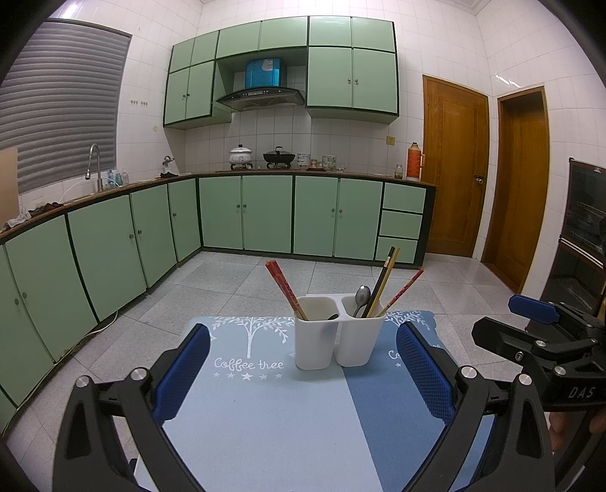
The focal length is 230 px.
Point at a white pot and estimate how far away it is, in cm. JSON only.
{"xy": [241, 156], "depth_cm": 201.6}
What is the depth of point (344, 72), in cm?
147.5
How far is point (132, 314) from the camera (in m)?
1.200
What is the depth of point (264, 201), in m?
1.950
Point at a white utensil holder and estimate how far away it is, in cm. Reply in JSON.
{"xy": [314, 335], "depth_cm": 35.1}
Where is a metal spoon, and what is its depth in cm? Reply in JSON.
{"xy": [363, 294], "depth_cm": 40.8}
